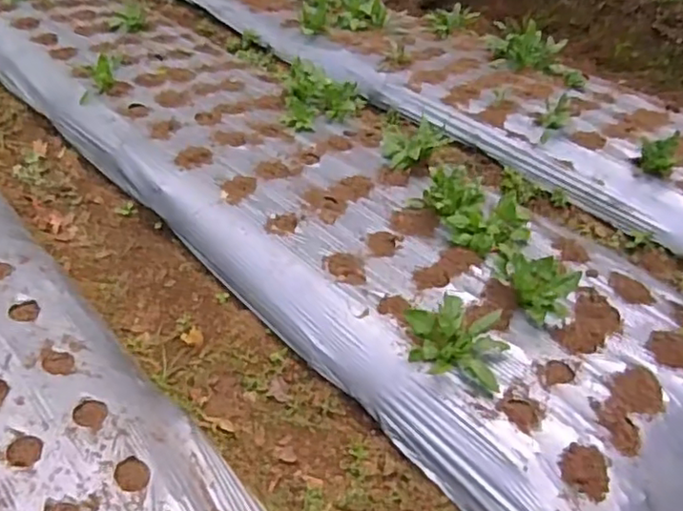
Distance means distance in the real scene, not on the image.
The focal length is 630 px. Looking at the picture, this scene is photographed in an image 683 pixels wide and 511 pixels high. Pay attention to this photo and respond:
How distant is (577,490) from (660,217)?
4.582ft

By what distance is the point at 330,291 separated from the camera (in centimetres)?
185.3

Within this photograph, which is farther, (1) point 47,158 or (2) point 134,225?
(1) point 47,158

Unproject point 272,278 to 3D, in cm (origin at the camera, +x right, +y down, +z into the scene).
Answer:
(-21.4, 7.2, 193.8)

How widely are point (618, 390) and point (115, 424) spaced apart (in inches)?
49.31

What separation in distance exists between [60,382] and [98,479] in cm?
28.1

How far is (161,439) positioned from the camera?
141.4 cm

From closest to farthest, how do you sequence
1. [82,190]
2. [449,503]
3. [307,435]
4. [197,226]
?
1. [449,503]
2. [307,435]
3. [197,226]
4. [82,190]

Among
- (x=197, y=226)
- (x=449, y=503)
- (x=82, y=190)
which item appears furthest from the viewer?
(x=82, y=190)

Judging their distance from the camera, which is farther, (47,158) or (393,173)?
(47,158)

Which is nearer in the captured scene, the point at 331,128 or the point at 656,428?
the point at 656,428

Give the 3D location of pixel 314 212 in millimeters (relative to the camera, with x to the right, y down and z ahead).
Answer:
(-91, -145, 2095)

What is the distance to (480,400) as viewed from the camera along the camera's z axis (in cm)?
159.0

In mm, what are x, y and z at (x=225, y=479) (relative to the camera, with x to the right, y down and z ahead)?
(-257, 496, 1387)

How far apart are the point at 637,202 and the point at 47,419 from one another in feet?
7.28

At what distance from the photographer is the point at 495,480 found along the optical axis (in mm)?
1497

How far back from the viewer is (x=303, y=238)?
2.00m

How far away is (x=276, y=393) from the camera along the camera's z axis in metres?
1.77

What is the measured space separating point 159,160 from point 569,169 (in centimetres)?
165.2

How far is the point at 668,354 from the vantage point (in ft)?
5.67

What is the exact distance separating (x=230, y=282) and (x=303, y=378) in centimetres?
41.6

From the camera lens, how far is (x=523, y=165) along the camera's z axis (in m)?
2.74

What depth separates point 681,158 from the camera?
2579mm
